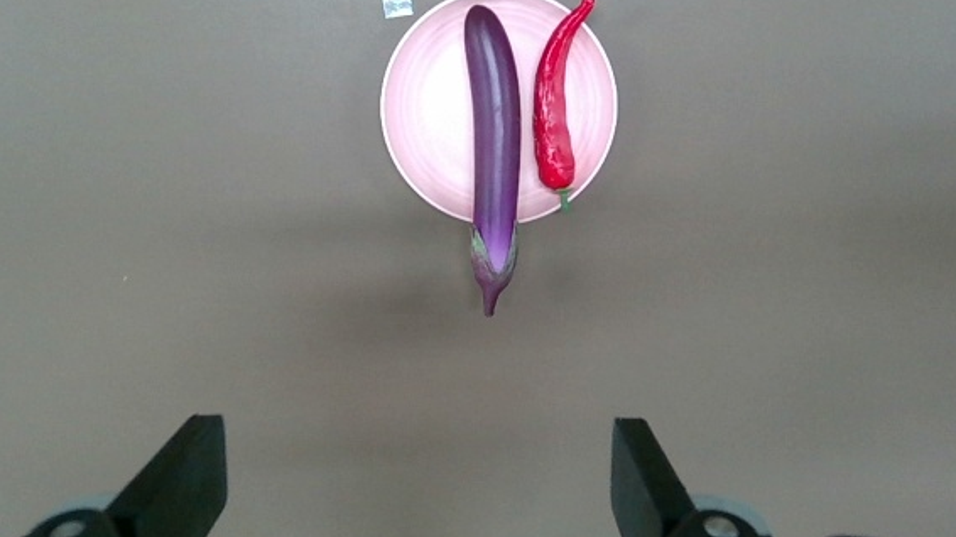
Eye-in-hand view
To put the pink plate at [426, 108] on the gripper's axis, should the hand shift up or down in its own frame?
You'd move up.

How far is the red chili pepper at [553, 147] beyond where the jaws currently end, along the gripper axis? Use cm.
About 38.6 centimeters.

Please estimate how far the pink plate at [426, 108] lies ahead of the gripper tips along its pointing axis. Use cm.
40.7 centimeters from the fingertips.

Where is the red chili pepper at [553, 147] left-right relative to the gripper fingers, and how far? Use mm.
Probably 84 millimeters to the right.

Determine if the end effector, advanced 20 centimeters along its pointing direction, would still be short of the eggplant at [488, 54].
Yep.

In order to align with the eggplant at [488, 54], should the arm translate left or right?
Going by the photo, right.

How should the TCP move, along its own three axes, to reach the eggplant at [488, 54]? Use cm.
The gripper should go 3.0 centimeters to the right, 13.3 centimeters up and 36.8 centimeters forward.

